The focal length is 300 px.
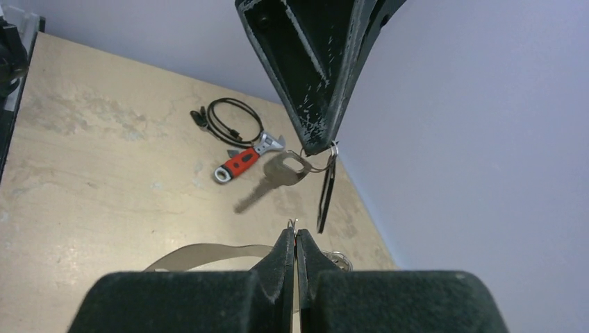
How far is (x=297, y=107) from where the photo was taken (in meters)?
0.152

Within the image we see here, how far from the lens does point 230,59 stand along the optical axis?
0.759 m

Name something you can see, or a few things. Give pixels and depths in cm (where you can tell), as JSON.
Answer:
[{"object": "keyring", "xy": [341, 259]}, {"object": "key", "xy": [326, 198]}, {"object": "red-handled wrench", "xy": [239, 161], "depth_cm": 61.6}]

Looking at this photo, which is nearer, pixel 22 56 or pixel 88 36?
pixel 22 56

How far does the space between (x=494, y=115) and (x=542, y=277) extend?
32.4 cm

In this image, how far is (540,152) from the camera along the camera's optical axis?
0.562 meters

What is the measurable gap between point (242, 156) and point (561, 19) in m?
0.668

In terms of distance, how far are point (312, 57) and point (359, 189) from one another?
73.9 centimetres

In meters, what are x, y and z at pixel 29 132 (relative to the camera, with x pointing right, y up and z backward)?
(-0.386, 0.055, -0.425)

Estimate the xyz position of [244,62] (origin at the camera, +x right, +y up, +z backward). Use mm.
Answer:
(-146, 281, -783)

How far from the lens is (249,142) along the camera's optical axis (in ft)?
2.269

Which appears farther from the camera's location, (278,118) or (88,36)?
(278,118)

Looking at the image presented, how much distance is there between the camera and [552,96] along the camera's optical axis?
0.559 m

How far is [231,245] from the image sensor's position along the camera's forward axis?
49.7 centimetres

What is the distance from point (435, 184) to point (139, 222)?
2.019 ft

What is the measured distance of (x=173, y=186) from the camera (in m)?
0.506

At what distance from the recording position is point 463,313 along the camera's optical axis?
0.102 feet

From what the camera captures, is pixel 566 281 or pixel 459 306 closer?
pixel 459 306
